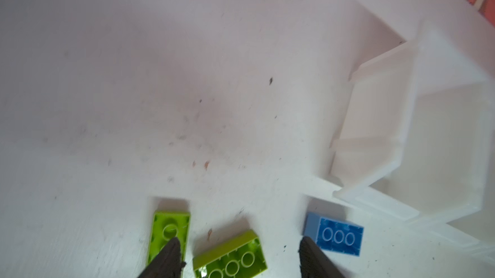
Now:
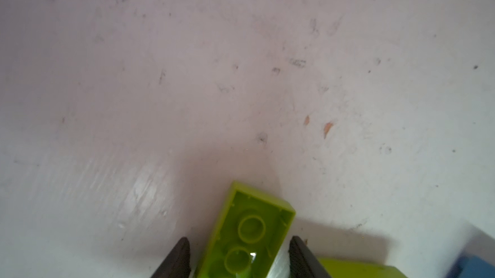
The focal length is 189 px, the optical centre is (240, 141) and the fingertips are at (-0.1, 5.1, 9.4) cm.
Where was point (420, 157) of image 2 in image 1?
[263, 166]
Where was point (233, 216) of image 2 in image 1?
[157, 228]
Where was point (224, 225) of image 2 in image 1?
[153, 234]
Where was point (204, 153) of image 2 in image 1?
[139, 195]
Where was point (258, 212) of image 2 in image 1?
[172, 222]
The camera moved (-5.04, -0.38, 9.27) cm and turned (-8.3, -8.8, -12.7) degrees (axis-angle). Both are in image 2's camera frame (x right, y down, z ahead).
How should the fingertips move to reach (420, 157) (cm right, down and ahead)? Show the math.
In image 1: (263, 166)
Lens distortion: small
Corrected for the turn = (263, 166) rotated by (8.3, 8.8, 12.7) degrees = (289, 147)
Disparity in x = 289 - 420 = -131 px
Pixels from centre = 289 - 240 = 49 px
Depth = (focal length * move right - pixels from centre * move ahead) / disparity = (189 * (-5.04) - 49 * 9.27) / (-131) = (-952.56 - 454.23) / (-131) = -1406.79 / (-131) = 10.7 cm
Right of the camera = (x - centre x) * depth / focal length = (420 - 240) * 10.7 / 189 = 10.2 cm
Down from the camera = (y - centre y) * depth / focal length = (157 - 141) * 10.7 / 189 = 0.9 cm
From the fingertips = (right, down, depth) - fingertips = (10.2, 0.9, 10.7) - (-0.1, 5.1, 9.4) = (10.3, -4.2, 1.3) cm
Between the fingers? no
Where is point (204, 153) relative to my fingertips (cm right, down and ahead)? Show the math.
In image 1: (139, 195)
Lens distortion: small
Corrected for the turn = (139, 195) rotated by (8.3, 8.8, 12.7) degrees = (170, 146)
Disparity in x = 170 - 204 = -34 px
Pixels from centre = 170 - 240 = -70 px
Depth = (focal length * move right - pixels from centre * move ahead) / disparity = (189 * (-5.04) - (-70) * 9.27) / (-34) = (-952.56 - (-648.9)) / (-34) = -303.66 / (-34) = 8.9 cm
Right of the camera = (x - centre x) * depth / focal length = (204 - 240) * 8.9 / 189 = -1.7 cm
Down from the camera = (y - centre y) * depth / focal length = (153 - 141) * 8.9 / 189 = 0.6 cm
From the fingertips = (right, down, depth) - fingertips = (-1.7, 0.6, 8.9) - (-0.1, 5.1, 9.4) = (-1.6, -4.5, -0.5) cm
Between the fingers? no
